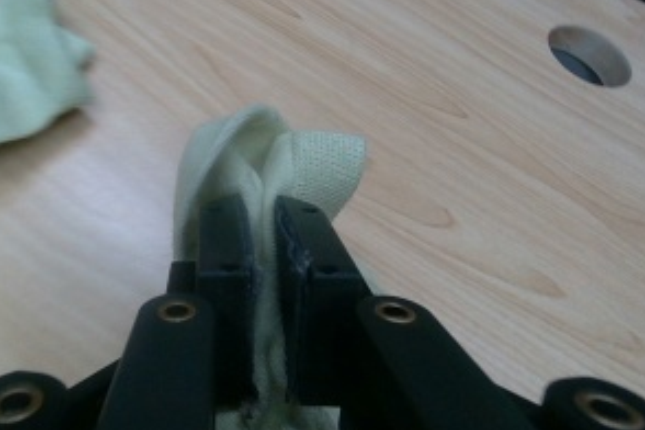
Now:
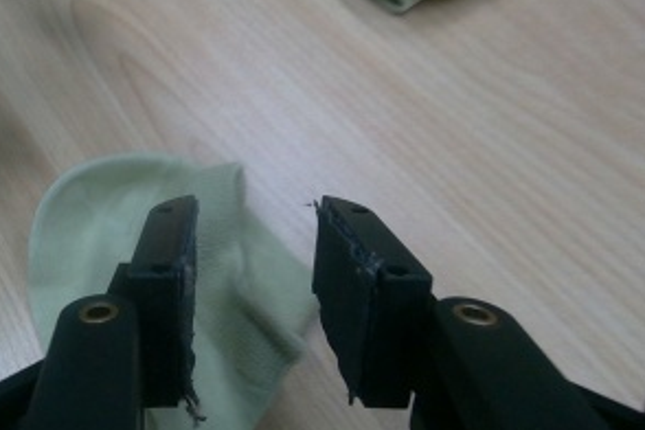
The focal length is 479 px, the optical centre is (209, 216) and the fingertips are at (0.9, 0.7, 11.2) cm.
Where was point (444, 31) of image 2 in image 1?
[18, 185]
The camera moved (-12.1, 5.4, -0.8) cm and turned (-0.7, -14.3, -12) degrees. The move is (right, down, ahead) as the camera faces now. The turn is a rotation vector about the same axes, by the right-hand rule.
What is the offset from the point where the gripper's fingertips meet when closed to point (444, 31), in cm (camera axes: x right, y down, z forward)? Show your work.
Match in image 1: (18, 185)
Lens distortion: small
Without the rotation = (18, 185) rotated by (0.7, 14.3, 12) degrees = (156, 157)
Disparity in x = 156 − 444 = -288 px
Pixels from centre = 156 − 209 = -53 px
Depth = (focal length × move right − pixels from centre × move ahead) / disparity = (479 × (-12.1) − (-53) × (-0.8)) / (-288) = (-5795.9 − 42.4) / (-288) = -5838.3 / (-288) = 20.3 cm
Right of the camera = (x − centre x) × depth / focal length = (444 − 209) × 20.3 / 479 = 10.0 cm
Down from the camera = (y − centre y) × depth / focal length = (31 − 216) × 20.3 / 479 = -7.8 cm
Offset = (right, down, depth) − fingertips = (10.0, -7.8, 20.3) − (0.9, 0.7, 11.2) = (9.1, -8.5, 9.1) cm
Between the fingers? no
